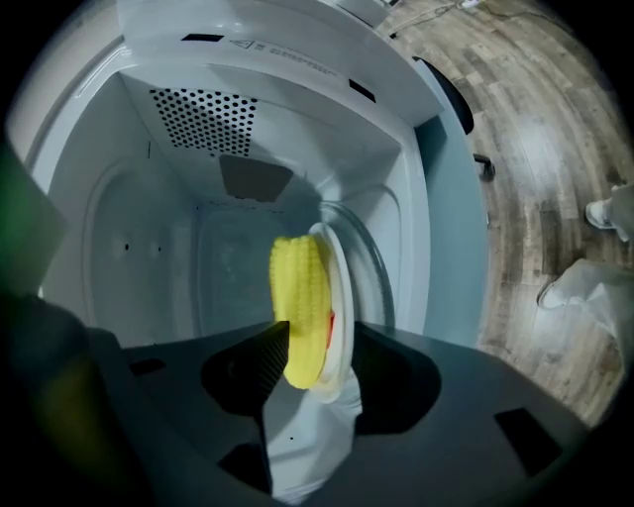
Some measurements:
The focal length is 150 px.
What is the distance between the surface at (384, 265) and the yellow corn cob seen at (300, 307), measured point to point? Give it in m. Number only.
0.064

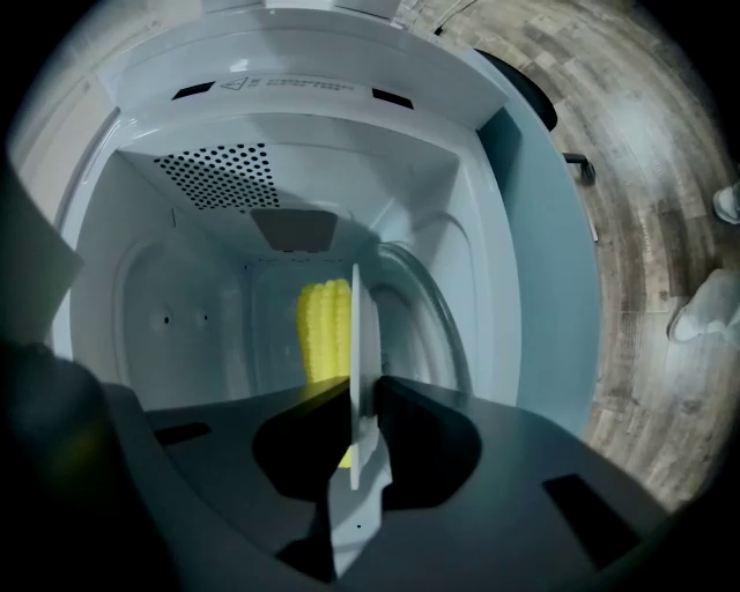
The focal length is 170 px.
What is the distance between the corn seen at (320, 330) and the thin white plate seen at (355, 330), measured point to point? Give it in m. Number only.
0.032

